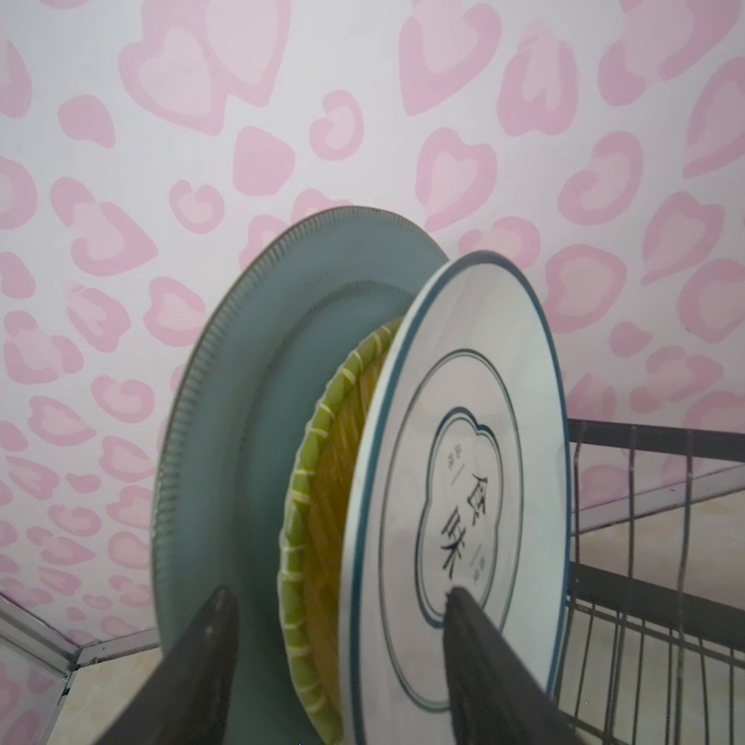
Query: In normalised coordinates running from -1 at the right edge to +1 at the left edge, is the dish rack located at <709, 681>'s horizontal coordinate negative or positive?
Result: negative
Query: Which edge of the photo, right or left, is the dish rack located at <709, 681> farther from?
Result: left
